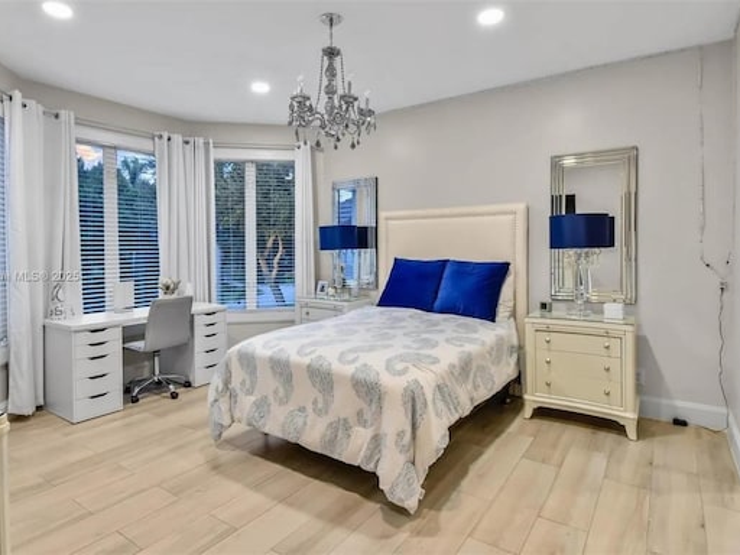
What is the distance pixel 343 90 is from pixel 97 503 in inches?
131

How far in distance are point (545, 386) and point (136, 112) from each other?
14.1ft

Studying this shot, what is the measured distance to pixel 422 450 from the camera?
2137 mm

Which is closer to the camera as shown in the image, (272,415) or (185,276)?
(272,415)

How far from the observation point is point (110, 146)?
4.24 m

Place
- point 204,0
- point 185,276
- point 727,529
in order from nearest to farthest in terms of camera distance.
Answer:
point 727,529, point 204,0, point 185,276

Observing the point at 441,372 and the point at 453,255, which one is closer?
the point at 441,372

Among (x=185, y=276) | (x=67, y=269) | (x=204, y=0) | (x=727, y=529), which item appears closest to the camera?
(x=727, y=529)

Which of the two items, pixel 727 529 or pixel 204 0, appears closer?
pixel 727 529

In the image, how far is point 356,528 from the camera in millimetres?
2073

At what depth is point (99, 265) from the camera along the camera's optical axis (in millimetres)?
4180

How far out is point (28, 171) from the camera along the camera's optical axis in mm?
3454

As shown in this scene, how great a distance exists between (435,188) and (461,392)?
2.28 meters

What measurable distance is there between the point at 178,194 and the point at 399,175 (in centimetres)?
219

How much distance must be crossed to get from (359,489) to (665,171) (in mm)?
2929

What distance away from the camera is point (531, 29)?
2887 millimetres

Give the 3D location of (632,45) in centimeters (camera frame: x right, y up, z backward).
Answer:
(174, 154, -313)

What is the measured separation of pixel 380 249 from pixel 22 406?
318 cm

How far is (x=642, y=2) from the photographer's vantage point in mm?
2607

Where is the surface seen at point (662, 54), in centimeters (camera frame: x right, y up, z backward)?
(202, 154, -326)

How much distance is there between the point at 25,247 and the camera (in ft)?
11.1

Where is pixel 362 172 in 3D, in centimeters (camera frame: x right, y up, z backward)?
(-9, 108, -478)

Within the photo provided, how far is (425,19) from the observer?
108 inches
